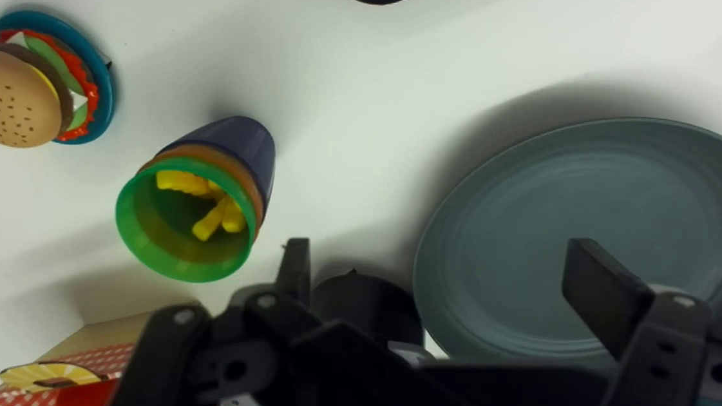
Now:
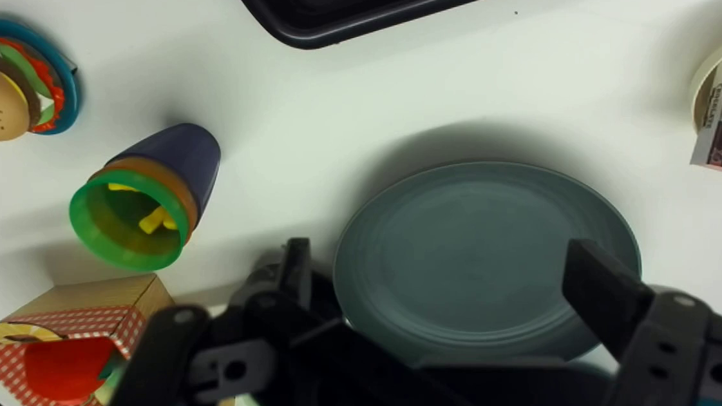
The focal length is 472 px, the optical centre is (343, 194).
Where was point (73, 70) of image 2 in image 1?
[107, 64]
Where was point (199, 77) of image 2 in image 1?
[251, 59]
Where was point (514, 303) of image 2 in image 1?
hidden
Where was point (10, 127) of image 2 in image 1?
[40, 128]
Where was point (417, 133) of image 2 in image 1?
[505, 102]
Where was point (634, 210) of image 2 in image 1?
out of view
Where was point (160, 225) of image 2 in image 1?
[218, 227]
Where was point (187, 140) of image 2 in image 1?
[243, 129]
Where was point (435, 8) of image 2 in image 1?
out of view
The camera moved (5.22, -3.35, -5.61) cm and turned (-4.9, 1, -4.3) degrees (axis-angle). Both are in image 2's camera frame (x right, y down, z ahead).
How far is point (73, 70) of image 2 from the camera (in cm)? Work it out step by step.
In image 1: (107, 64)
Lens distortion: small
Corrected for the turn = (107, 64) rotated by (4.9, -1, 4.3) degrees = (102, -1)
Parallax in y = -1 - 70 = -71 px
Pixels from centre = -1 - 194 = -195 px
Depth = (focal length * move down - pixels from centre * move ahead) / parallax = (472 * (-3.35) - (-195) * (-5.61)) / (-71) = (-1581.2 - 1093.95) / (-71) = -2675.15 / (-71) = 37.7 cm
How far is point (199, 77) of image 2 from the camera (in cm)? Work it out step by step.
In image 1: (251, 59)
Lens distortion: small
Corrected for the turn = (251, 59) rotated by (4.9, -1, 4.3) degrees = (252, 6)
Parallax in y = 6 - 77 = -71 px
Pixels from centre = 6 - 194 = -188 px
Depth = (focal length * move down - pixels from centre * move ahead) / parallax = (472 * (-3.35) - (-188) * (-5.61)) / (-71) = (-1581.2 - 1054.68) / (-71) = -2635.88 / (-71) = 37.1 cm
